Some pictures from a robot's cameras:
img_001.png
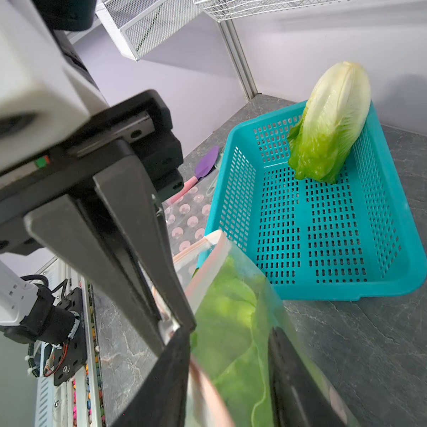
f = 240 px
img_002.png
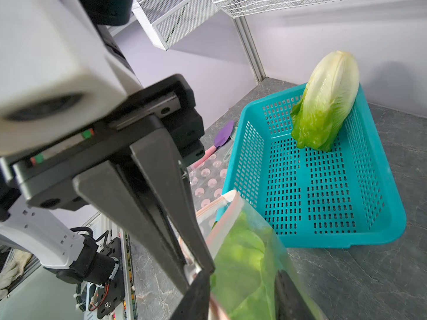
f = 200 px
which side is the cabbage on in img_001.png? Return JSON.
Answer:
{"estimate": "right"}
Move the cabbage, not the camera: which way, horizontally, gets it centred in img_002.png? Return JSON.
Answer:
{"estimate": "left"}
